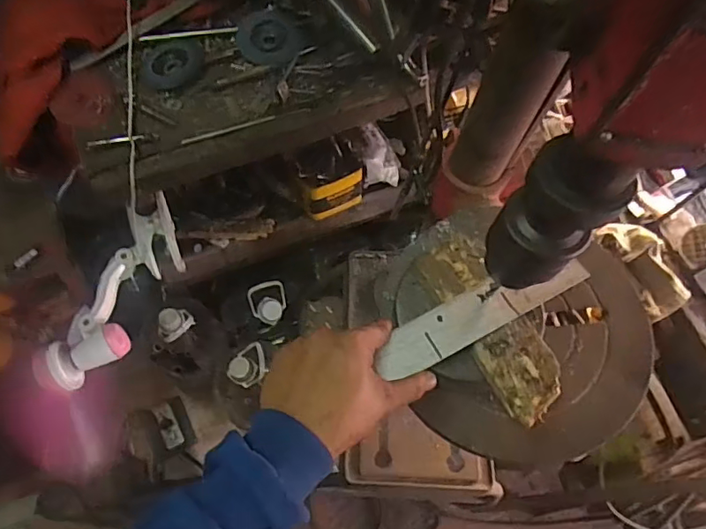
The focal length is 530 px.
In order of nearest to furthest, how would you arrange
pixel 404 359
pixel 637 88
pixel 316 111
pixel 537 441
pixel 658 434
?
pixel 637 88, pixel 404 359, pixel 537 441, pixel 316 111, pixel 658 434

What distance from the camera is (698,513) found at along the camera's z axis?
121.9 centimetres

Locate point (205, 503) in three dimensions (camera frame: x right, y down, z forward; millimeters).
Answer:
(-91, 147, 320)

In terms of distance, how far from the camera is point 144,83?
0.698m

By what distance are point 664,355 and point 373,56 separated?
0.784 meters

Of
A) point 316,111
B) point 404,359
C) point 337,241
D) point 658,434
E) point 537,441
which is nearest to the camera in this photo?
point 404,359

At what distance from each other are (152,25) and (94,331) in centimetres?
43.6

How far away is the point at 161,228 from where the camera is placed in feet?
2.507

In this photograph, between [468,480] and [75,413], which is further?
[468,480]

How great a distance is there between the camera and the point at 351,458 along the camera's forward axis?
0.809m

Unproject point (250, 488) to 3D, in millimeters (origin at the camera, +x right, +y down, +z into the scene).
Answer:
(-62, 135, 316)

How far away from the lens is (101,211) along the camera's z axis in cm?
104.0

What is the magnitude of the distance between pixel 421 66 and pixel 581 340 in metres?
0.414

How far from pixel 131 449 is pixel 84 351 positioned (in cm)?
61.1

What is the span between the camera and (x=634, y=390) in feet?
1.614

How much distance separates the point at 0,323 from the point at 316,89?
2.739 feet

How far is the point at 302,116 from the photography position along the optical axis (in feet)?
2.344

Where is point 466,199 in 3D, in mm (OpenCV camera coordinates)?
(119, -69, 576)

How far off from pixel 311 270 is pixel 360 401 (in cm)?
80.4

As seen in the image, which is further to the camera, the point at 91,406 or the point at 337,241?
the point at 337,241

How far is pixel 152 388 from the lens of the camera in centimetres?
119.3

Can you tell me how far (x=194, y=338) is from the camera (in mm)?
1027

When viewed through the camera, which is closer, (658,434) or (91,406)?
(91,406)
